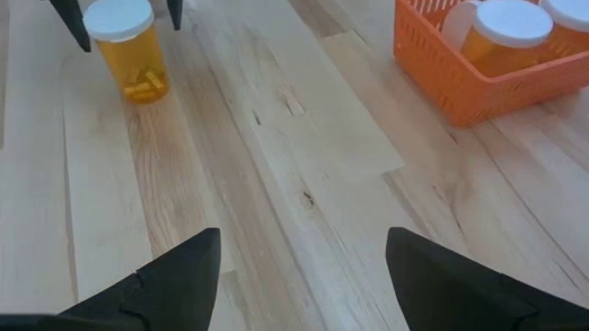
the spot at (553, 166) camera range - 26 centimeters
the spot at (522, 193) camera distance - 24 centimeters
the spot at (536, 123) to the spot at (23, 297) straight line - 36 centimeters
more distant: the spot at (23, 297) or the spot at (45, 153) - The spot at (45, 153)
